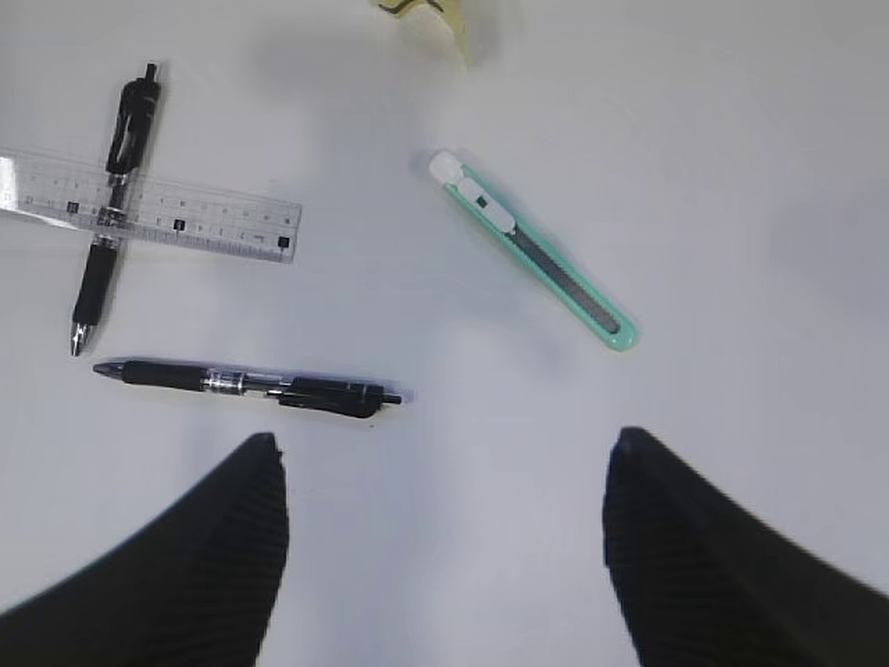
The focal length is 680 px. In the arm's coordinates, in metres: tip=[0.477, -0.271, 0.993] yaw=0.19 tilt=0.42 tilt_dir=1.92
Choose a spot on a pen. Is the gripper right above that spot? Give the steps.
Pen: pixel (353, 399)
Going straight down, the gripper lands at: (464, 356)
Gap right in the picture ≈ -0.051 m
Gap up in the picture ≈ -0.020 m
Picture right, in the arm's axes = (cos(yaw), sin(yaw)) = (cos(0.19), sin(0.19)) = (0.982, 0.189)
Picture up, in the arm's axes = (-sin(yaw), cos(yaw)) = (-0.189, 0.982)
Move = gap right * picture right + gap up * picture up = -0.051 * (0.982, 0.189) + (-0.020) * (-0.189, 0.982) = (-0.046, -0.029) m
Goal = tip + move = (0.477, -0.271) + (-0.046, -0.029) = (0.431, -0.300) m
Length of the move = sqrt((-0.046)^2 + (-0.029)^2) = 0.054 m
Lined up (within 0.02 m)? 0.054 >= 0.02, so no
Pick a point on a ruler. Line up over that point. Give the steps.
Ruler: pixel (45, 188)
Going straight down, the gripper lands at: (464, 356)
Gap right in the picture ≈ -0.208 m
Gap up in the picture ≈ 0.084 m
Picture right, in the arm's axes = (cos(yaw), sin(yaw)) = (cos(0.19), sin(0.19)) = (0.982, 0.189)
Picture up, in the arm's axes = (-sin(yaw), cos(yaw)) = (-0.189, 0.982)
Move = gap right * picture right + gap up * picture up = -0.208 * (0.982, 0.189) + 0.084 * (-0.189, 0.982) = (-0.220, 0.043) m
Goal = tip + move = (0.477, -0.271) + (-0.220, 0.043) = (0.257, -0.228) m
Length of the move = sqrt((-0.220)^2 + 0.043^2) = 0.224 m
Lined up before moving (within 0.02 m)? 0.224 >= 0.02, so no
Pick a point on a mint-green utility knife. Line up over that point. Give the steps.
Mint-green utility knife: pixel (461, 181)
Going straight down, the gripper lands at: (464, 356)
Gap right in the picture ≈ 0.000 m
Gap up in the picture ≈ 0.083 m
Picture right, in the arm's axes = (cos(yaw), sin(yaw)) = (cos(0.19), sin(0.19)) = (0.982, 0.189)
Picture up, in the arm's axes = (-sin(yaw), cos(yaw)) = (-0.189, 0.982)
Move = gap right * picture right + gap up * picture up = 0.000 * (0.982, 0.189) + 0.083 * (-0.189, 0.982) = (-0.016, 0.082) m
Goal = tip + move = (0.477, -0.271) + (-0.016, 0.082) = (0.461, -0.189) m
Length of the move = sqrt((-0.016)^2 + 0.082^2) = 0.084 m
Lined up before moving (within 0.02 m)? 0.084 >= 0.02, so no
